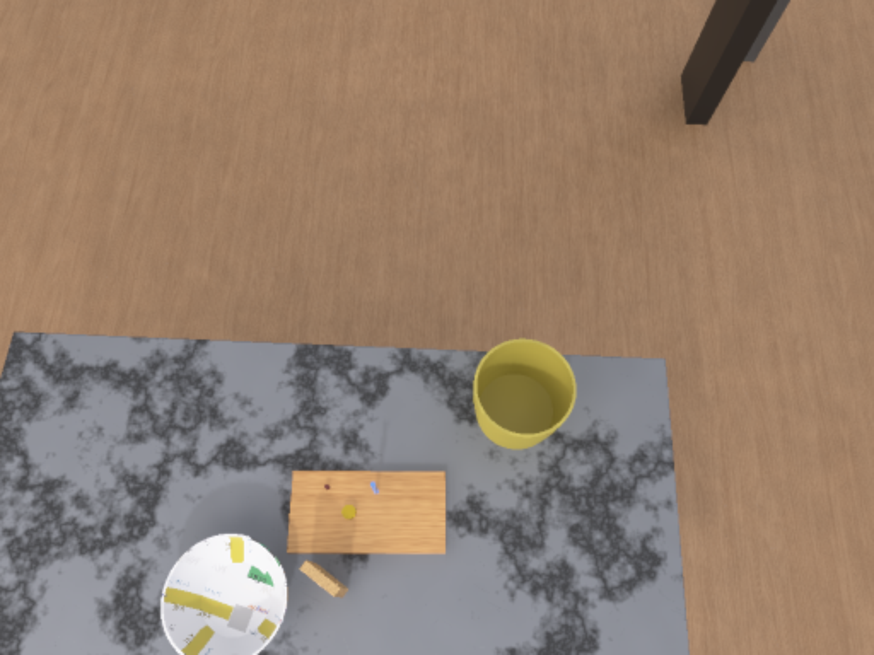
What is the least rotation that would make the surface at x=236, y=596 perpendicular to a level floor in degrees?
90°.
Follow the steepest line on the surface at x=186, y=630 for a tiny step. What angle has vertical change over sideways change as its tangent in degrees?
61°.
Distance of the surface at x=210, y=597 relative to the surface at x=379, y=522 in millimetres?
241 millimetres.
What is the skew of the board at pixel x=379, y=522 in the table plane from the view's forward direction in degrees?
90°.
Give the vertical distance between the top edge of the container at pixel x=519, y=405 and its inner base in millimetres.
115 millimetres.
